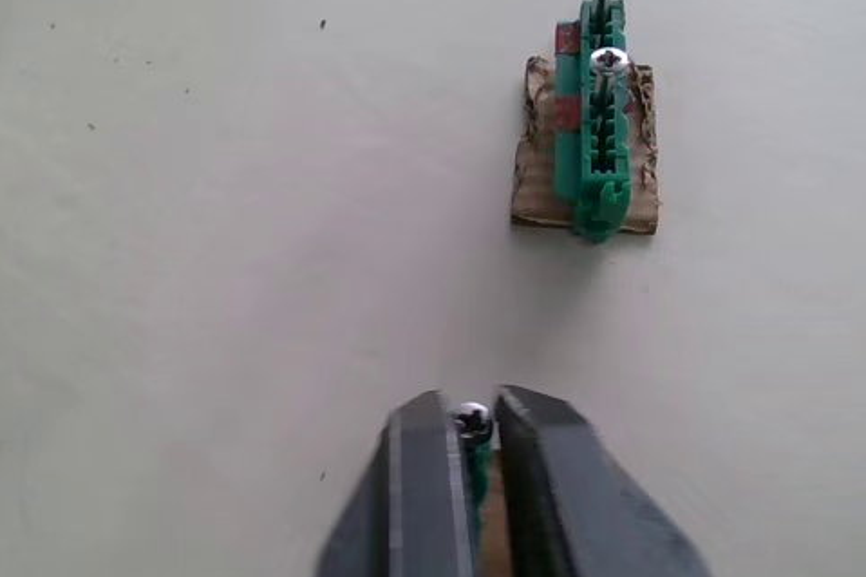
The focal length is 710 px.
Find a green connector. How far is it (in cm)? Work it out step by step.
Location: (592, 145)
Edge pixels: (557, 122), (628, 122)
Span in pixels = 628 - 557 = 71 px
Actual span ≈ 1.3 cm
Depth = focal length · actual span / span in pixels = 710 · 1.3 / 71 = 13.0 cm
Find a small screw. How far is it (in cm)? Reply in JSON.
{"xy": [608, 62], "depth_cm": 12.5}
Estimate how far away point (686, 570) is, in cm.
6.6
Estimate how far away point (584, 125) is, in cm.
12.6
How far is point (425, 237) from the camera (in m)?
0.14
